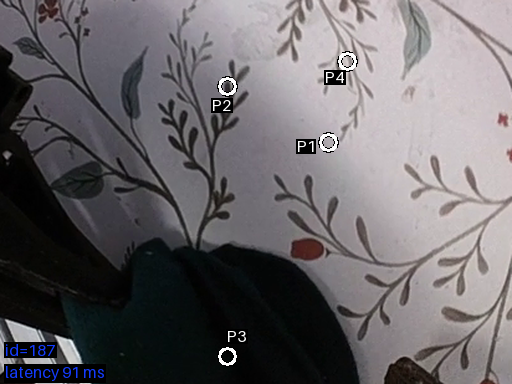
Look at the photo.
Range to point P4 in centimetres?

12.9 centimetres.

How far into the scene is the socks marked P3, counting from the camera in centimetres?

11.4 centimetres.

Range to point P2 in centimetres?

14.2 centimetres.

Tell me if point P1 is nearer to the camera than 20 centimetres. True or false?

True.

